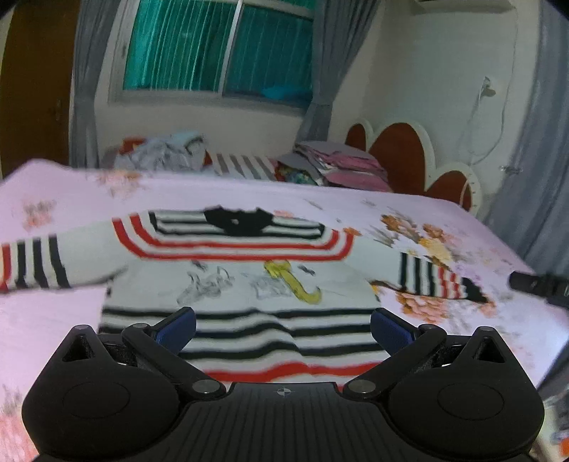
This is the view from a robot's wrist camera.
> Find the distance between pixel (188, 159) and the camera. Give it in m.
1.48
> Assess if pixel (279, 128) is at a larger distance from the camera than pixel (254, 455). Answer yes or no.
yes
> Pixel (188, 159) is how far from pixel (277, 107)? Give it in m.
0.95
